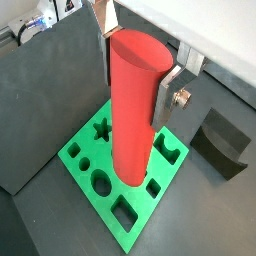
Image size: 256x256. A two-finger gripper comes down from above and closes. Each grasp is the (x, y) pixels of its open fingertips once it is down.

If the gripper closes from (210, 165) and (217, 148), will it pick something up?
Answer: Yes

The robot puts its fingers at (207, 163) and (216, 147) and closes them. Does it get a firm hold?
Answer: Yes

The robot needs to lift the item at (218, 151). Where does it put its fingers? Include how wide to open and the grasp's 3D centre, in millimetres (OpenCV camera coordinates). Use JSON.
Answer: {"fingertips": [[218, 172], [226, 153]], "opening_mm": 50, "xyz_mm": [247, 64, 393]}

